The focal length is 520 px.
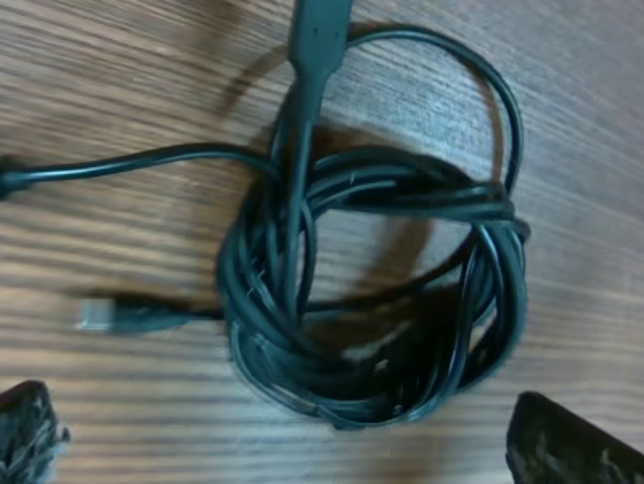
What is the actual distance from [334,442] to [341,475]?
2.1 cm

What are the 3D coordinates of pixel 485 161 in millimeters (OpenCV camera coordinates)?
(54, -27, 175)

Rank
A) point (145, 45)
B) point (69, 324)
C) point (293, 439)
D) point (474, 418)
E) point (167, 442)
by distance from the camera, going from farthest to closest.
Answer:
point (474, 418), point (293, 439), point (167, 442), point (69, 324), point (145, 45)

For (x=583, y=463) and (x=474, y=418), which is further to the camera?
(x=474, y=418)

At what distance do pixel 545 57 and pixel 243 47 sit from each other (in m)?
0.098

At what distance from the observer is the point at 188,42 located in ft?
0.393

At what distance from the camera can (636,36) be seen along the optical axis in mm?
178

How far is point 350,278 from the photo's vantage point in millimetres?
172

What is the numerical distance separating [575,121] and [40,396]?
180mm

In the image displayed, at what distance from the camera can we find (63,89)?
113 mm

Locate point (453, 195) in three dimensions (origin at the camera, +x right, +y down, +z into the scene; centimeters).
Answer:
(3.7, -1.3, 14.8)

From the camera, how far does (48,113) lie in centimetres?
11.4

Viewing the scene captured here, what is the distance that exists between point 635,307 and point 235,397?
0.636 ft

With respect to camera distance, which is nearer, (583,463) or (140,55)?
(583,463)

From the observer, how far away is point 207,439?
0.177 meters

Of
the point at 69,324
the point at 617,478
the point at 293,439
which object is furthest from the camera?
the point at 293,439

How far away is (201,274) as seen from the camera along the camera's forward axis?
148 millimetres

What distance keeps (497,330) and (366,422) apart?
0.184 feet

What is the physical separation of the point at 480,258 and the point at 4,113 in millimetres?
145

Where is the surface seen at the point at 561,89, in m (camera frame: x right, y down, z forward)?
(0.078, -0.050, 0.174)

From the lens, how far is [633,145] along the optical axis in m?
0.202

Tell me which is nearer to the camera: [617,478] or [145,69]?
[617,478]

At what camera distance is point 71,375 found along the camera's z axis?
5.70 inches
